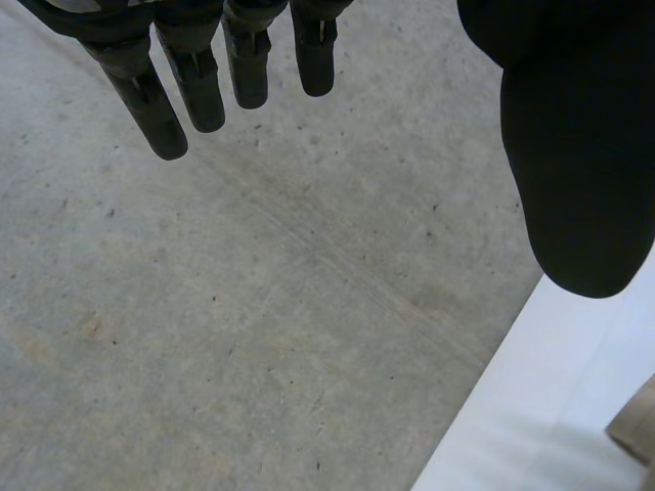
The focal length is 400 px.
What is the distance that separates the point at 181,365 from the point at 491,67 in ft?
1.982

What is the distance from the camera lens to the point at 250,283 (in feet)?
1.631

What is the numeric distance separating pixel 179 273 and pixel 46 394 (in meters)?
0.195

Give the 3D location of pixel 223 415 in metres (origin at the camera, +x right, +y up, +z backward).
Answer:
(-0.120, -0.192, -0.459)

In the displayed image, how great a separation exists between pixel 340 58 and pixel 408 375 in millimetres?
450

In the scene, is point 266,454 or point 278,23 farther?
point 278,23

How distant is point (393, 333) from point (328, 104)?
326 mm

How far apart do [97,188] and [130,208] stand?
50mm

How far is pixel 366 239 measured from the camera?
0.523 m

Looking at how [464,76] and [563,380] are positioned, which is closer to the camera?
[563,380]

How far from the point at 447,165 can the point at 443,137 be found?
0.042m

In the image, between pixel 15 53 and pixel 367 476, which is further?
pixel 15 53

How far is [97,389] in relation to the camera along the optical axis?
454mm

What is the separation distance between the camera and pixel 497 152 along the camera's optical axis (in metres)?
0.569

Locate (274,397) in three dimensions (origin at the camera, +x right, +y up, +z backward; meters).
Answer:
(-0.063, -0.174, -0.468)

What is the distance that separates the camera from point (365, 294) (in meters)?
0.506

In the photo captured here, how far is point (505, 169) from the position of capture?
0.564 meters

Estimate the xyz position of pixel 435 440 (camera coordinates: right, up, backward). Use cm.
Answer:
(12.6, -22.6, -47.1)

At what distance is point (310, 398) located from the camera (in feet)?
1.547

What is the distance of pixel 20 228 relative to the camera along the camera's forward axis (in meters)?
0.488

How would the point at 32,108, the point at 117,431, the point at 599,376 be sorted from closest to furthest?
the point at 599,376, the point at 117,431, the point at 32,108

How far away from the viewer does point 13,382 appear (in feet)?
1.472

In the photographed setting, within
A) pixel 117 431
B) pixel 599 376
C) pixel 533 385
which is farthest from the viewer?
pixel 117 431
